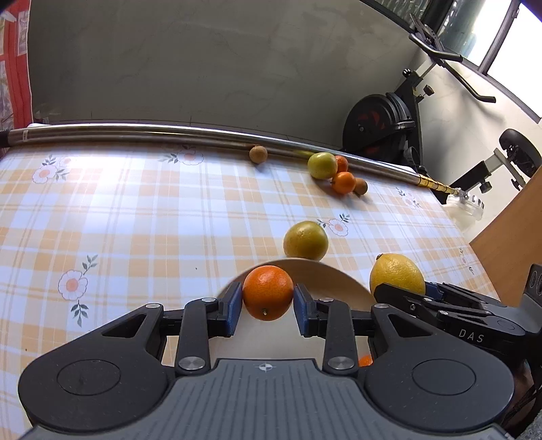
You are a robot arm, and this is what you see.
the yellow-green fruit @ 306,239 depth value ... 24.7 cm
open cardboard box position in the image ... Not in the image
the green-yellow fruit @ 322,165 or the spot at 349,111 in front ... The green-yellow fruit @ 322,165
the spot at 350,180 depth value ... 37.3 cm
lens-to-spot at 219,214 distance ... 28.5 cm
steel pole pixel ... 136,133
